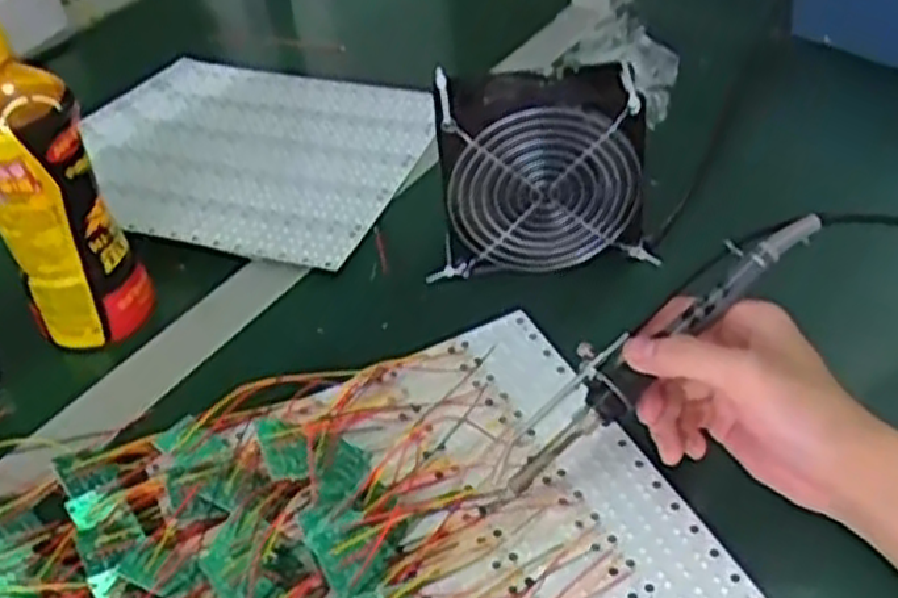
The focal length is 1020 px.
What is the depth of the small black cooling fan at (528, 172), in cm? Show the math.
Endpoints: (440, 172), (643, 172)
Real size ≈ 12.2 cm
Apparent size = 643 - 440 = 203 px
Depth = focal length * real size / apparent size = 1020 * 12.2 / 203 = 61.3 cm
